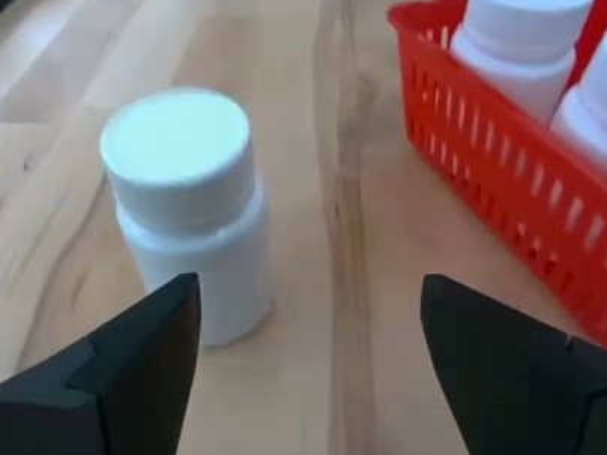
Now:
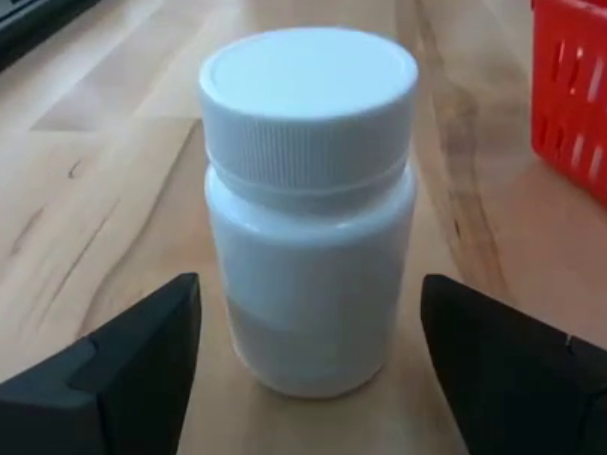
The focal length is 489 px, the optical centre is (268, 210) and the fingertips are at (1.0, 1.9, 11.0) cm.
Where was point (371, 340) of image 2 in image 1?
[250, 305]
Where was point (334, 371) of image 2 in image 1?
[227, 328]
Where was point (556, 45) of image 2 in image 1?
[412, 64]
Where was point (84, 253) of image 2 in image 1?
[41, 237]
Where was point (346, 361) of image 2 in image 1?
[233, 320]
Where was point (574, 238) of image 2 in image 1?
[424, 215]
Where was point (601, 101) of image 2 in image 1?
[443, 112]
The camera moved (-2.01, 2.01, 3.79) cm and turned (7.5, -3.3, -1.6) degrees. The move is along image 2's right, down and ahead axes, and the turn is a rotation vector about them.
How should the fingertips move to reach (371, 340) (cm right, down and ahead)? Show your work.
In image 1: (250, 305)
Lens distortion: small
With the camera's turn undone = (250, 305) rotated by (-7.5, 3.3, 1.6) degrees = (274, 373)
Parallax in x = 274 − 371 = -97 px
Pixels from centre = 274 − 268 = 6 px
Depth = (focal length × move right − pixels from centre × move ahead) ÷ parallax = (489 × (-2.01) − 6 × 3.79) ÷ (-97) = (-982.89 − 22.74) ÷ (-97) = -1005.63 ÷ (-97) = 10.4 cm
Right of the camera = (x − centre x) × depth ÷ focal length = (371 − 268) × 10.4 ÷ 489 = 2.2 cm
Down from the camera = (y − centre y) × depth ÷ focal length = (340 − 210) × 10.4 ÷ 489 = 2.8 cm
From the fingertips = (right, down, depth) − fingertips = (2.2, 2.8, 10.4) − (1.0, 1.9, 11.0) = (1.2, 0.9, -0.6) cm
If I closed now, would that point be between the fingertips? yes
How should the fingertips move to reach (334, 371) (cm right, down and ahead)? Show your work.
In image 1: (227, 328)
Lens distortion: small
With the camera's turn undone = (227, 328) rotated by (-7.5, 3.3, 1.6) degrees = (250, 397)
Parallax in x = 250 − 334 = -84 px
Pixels from centre = 250 − 268 = -18 px
Depth = (focal length × move right − pixels from centre × move ahead) ÷ parallax = (489 × (-2.01) − (-18) × 3.79) ÷ (-84) = (-982.89 − (-68.22)) ÷ (-84) = -914.67 ÷ (-84) = 10.9 cm
Right of the camera = (x − centre x) × depth ÷ focal length = (334 − 268) × 10.9 ÷ 489 = 1.5 cm
Down from the camera = (y − centre y) × depth ÷ focal length = (371 − 210) × 10.9 ÷ 489 = 3.6 cm
From the fingertips = (right, down, depth) − fingertips = (1.5, 3.6, 10.9) − (1.0, 1.9, 11.0) = (0.5, 1.7, -0.1) cm
If I closed now, would that point be between the fingertips? maybe
